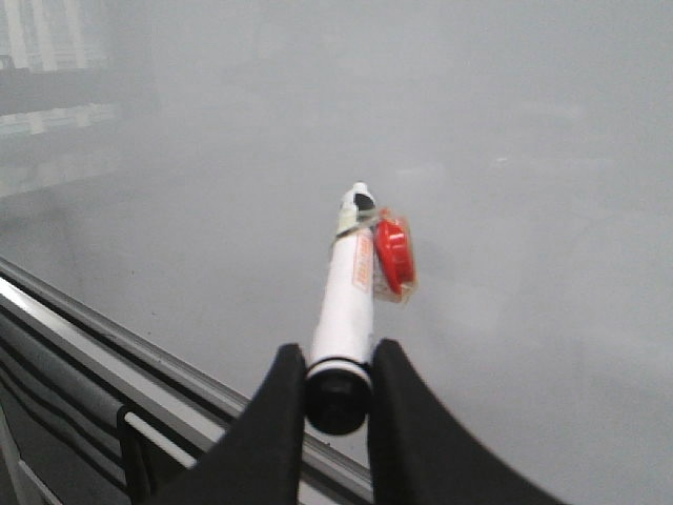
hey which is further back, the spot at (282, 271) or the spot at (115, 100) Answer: the spot at (115, 100)
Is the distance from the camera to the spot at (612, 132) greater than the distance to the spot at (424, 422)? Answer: yes
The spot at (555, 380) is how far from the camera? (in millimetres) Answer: 209mm
